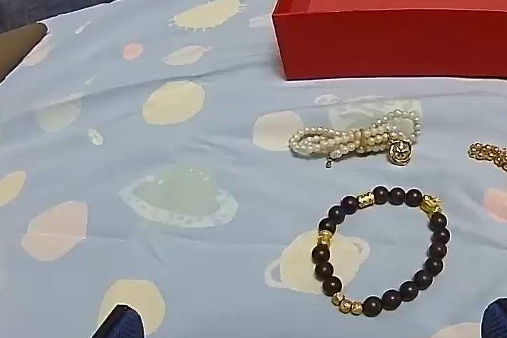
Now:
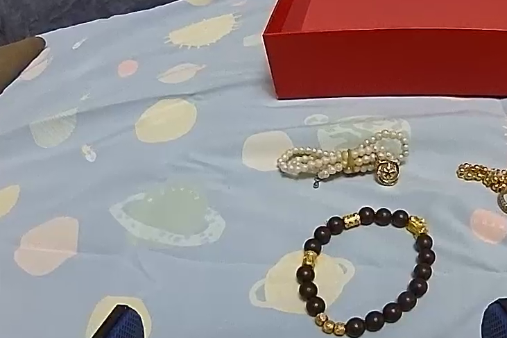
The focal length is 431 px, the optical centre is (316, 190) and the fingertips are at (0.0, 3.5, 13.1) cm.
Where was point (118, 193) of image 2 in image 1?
[128, 176]
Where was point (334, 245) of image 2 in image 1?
[348, 225]
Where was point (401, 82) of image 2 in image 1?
[411, 62]
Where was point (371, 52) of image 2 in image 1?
[382, 33]
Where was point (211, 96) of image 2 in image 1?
[219, 78]
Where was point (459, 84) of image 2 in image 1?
[468, 65]
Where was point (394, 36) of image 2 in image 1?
[405, 17]
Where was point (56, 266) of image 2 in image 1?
[65, 252]
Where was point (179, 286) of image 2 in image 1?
[191, 269]
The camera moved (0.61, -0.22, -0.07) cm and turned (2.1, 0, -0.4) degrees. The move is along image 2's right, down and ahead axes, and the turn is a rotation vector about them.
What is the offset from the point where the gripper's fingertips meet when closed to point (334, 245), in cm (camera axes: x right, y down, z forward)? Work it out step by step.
Same point in image 1: (348, 225)
Lens distortion: small
With the camera's turn undone = (348, 225) rotated by (-2.1, 0, 0.4) degrees = (348, 241)
Shift in x = 348 − 334 = 14 px
Pixels from centre = 348 − 316 = 32 px
Depth = (focal length × move right − pixels from centre × move ahead) ÷ shift = (431 × 0.61 − 32 × (-0.07)) ÷ 14 = (262.91 − (-2.24)) ÷ 14 = 265.15 ÷ 14 = 18.9 cm
Right of the camera = (x − centre x) × depth ÷ focal length = (334 − 316) × 18.9 ÷ 431 = 0.8 cm
Down from the camera = (y − centre y) × depth ÷ focal length = (245 − 190) × 18.9 ÷ 431 = 2.4 cm
Offset = (right, down, depth) − fingertips = (0.8, 2.4, 18.9) − (0.0, 3.5, 13.1) = (0.8, -1.1, 5.8) cm
If I closed now, would that point be between the fingertips? no
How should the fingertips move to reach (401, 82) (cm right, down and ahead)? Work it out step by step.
Same point in image 1: (411, 62)
Lens distortion: small
With the camera's turn undone = (411, 62) rotated by (-2.1, 0, 0.4) degrees = (411, 80)
Shift in x = 411 − 401 = 10 px
Pixels from centre = 411 − 316 = 95 px
Depth = (focal length × move right − pixels from centre × move ahead) ÷ shift = (431 × 0.61 − 95 × (-0.07)) ÷ 10 = (262.91 − (-6.65)) ÷ 10 = 269.56 ÷ 10 = 27.0 cm
Right of the camera ≈ 5.6 cm
Down from the camera ≈ -7.1 cm
Offset = (right, down, depth) − fingertips = (5.6, -7.1, 27.0) − (0.0, 3.5, 13.1) = (5.6, -10.6, 13.9) cm
If I closed now, would that point be between the fingertips? no
